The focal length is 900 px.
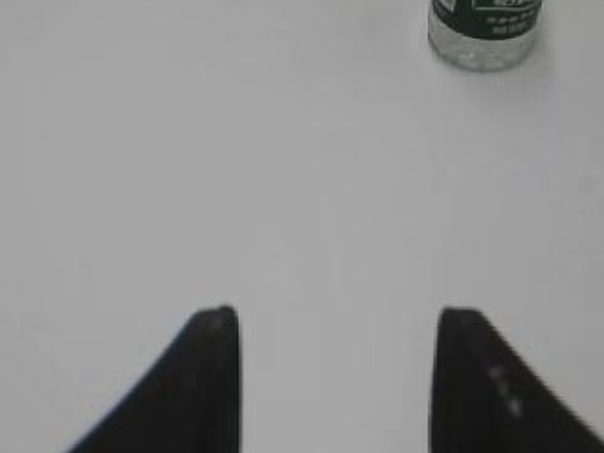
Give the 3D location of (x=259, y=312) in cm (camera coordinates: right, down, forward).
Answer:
(-1.8, 3.7, 39.7)

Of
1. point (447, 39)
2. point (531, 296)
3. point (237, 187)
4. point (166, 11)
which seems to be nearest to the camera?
point (531, 296)

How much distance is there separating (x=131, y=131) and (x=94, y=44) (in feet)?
0.23

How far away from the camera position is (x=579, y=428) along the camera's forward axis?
0.09 m

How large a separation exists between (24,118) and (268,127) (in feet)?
0.41

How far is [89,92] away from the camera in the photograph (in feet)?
1.56

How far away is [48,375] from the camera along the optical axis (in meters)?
0.38

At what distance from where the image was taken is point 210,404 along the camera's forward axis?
9.8 cm

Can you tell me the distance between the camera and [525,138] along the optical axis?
0.46 meters

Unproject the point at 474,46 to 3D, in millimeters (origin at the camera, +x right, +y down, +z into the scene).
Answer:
(91, -95, 469)

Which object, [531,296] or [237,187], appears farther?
[237,187]

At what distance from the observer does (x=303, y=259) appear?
0.41 m

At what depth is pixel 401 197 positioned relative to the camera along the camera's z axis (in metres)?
0.43

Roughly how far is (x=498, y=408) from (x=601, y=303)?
12.88 inches

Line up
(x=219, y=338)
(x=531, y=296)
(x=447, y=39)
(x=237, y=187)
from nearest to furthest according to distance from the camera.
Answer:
(x=219, y=338), (x=531, y=296), (x=237, y=187), (x=447, y=39)

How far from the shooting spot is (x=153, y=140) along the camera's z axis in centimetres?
45.6

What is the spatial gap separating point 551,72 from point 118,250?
0.25 metres

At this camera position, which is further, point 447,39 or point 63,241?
point 447,39

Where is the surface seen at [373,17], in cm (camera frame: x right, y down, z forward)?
(4.1, -12.1, 51.1)

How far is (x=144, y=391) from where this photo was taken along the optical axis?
9.7 cm

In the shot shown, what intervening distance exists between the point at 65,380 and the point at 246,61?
7.86 inches

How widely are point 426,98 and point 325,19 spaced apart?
0.269 ft

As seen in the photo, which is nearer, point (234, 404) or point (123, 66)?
point (234, 404)
